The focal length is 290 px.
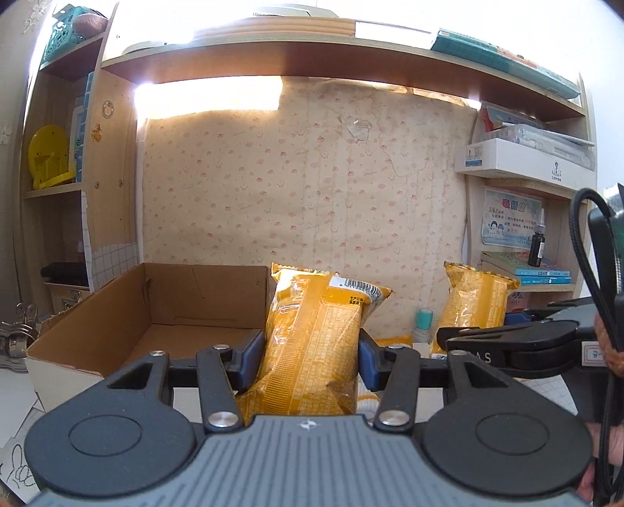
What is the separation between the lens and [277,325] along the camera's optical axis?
0.432 ft

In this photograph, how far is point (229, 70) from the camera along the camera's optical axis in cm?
36.5

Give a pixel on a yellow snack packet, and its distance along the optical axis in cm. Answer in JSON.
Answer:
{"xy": [316, 343], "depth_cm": 12.1}

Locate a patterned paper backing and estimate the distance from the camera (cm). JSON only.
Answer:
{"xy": [304, 194], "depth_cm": 44.3}

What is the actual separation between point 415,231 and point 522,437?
1.448 feet

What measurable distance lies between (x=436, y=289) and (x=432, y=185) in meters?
0.180

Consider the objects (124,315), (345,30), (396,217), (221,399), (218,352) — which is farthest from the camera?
(396,217)

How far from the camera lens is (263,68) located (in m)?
0.362

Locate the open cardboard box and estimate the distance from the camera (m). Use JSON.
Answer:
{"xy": [167, 312], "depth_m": 0.471}

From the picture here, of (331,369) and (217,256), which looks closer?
(331,369)

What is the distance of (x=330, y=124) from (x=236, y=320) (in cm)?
36.0

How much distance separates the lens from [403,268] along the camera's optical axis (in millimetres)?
471

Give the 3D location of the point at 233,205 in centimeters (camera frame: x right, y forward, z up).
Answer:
(-12.0, 45.1, 9.4)

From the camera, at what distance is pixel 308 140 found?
16.69 inches

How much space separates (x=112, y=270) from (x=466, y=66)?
604 mm

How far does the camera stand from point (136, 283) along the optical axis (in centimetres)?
41.5

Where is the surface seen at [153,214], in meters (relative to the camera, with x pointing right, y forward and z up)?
(-0.274, 0.458, 0.088)

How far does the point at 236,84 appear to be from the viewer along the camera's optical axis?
1.316 ft

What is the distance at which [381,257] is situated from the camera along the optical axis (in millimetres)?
468

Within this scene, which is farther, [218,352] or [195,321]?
[195,321]
